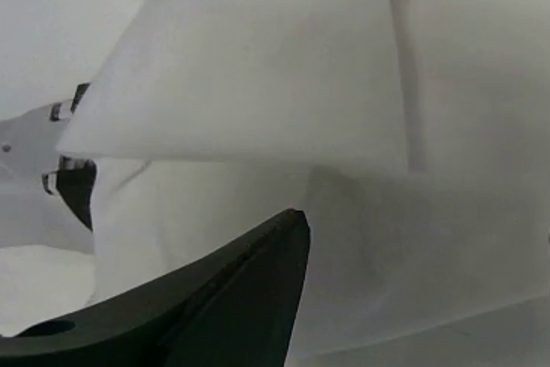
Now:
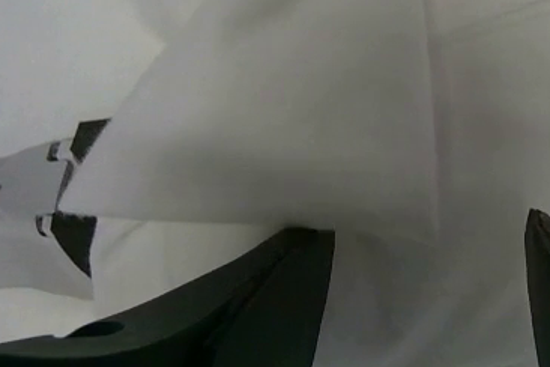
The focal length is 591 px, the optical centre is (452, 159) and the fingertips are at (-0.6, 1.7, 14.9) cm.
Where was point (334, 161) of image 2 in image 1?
[307, 107]
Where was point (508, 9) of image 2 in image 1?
out of view
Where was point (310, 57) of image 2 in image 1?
[279, 8]
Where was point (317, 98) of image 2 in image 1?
[289, 47]
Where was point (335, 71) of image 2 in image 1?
[304, 21]
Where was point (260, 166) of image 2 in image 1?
[238, 111]
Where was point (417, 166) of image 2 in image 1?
[387, 110]
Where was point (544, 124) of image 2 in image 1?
[509, 68]
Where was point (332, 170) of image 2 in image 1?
[306, 115]
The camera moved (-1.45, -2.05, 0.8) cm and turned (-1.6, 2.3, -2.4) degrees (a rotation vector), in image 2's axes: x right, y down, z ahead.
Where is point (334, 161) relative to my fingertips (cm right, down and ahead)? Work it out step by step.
Same point in image 1: (307, 107)
Lens distortion: small
Corrected for the turn = (307, 107) rotated by (1.6, -2.3, 2.4) degrees = (284, 83)
Disparity in y = 83 - 161 = -78 px
Pixels from centre = 83 - 159 = -76 px
Depth = (focal length · move down - pixels from centre · move ahead) / disparity = (591 · (-2.05) - (-76) · 0.8) / (-78) = (-1211.55 - (-60.8)) / (-78) = -1150.75 / (-78) = 14.8 cm
Right of the camera = (x - centre x) · depth / focal length = (334 - 452) · 14.8 / 591 = -3.0 cm
Down from the camera = (y - centre y) · depth / focal length = (161 - 159) · 14.8 / 591 = 0.1 cm
From the fingertips = (right, down, depth) - fingertips = (-3.0, 0.1, 14.8) - (-0.6, 1.7, 14.9) = (-2.4, -1.6, -0.1) cm
Would closing now pinch that exact spot? maybe
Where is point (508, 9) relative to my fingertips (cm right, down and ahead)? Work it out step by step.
Same point in image 1: out of view, so can't triangulate
Estimated depth ≈ 14.9 cm
Right of the camera = (x - centre x) · depth / focal length = (508 - 452) · 14.9 / 591 = 1.4 cm
Down from the camera = (y - centre y) · depth / focal length = (9 - 159) · 14.9 / 591 = -3.8 cm
From the fingertips = (right, down, depth) - fingertips = (1.4, -3.8, 14.9) - (-0.6, 1.7, 14.9) = (2.0, -5.5, 0.0) cm
Would closing now pinch that exact spot? no
